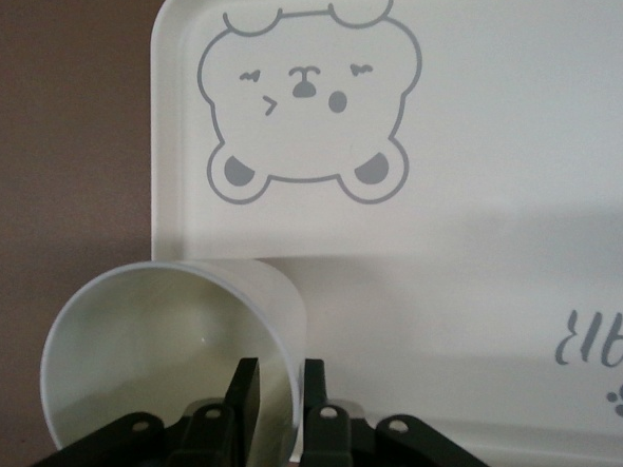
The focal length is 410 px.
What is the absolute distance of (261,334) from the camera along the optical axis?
19.6 cm

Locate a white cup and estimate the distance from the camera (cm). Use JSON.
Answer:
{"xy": [165, 354], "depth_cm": 17.9}

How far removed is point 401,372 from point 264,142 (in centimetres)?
12.3

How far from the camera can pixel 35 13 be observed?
0.708 ft

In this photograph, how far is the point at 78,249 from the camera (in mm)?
213

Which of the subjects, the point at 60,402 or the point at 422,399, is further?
the point at 422,399

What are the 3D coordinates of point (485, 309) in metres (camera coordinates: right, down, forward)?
(0.075, 0.033, 0.178)

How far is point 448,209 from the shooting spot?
18.0 centimetres

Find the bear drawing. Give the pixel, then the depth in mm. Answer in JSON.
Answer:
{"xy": [307, 112], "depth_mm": 189}

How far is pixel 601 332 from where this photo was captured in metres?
0.170

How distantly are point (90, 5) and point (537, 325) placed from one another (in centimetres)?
26.5

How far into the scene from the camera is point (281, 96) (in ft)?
0.627

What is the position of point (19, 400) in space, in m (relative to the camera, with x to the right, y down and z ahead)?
(-0.162, 0.093, 0.221)

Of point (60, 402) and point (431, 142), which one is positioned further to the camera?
point (431, 142)

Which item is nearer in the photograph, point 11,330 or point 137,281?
point 137,281

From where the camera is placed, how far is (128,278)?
146mm

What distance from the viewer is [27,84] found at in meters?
0.217

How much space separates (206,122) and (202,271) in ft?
0.318

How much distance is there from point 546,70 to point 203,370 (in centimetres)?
20.0
